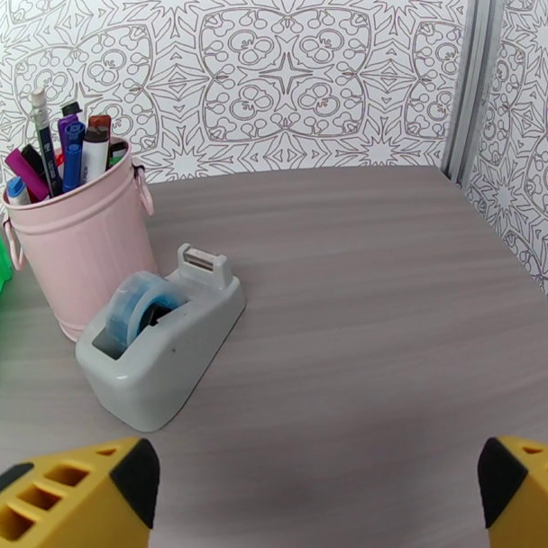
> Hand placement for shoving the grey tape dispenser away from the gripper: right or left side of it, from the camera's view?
Right
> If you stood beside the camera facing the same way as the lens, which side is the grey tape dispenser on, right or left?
Left
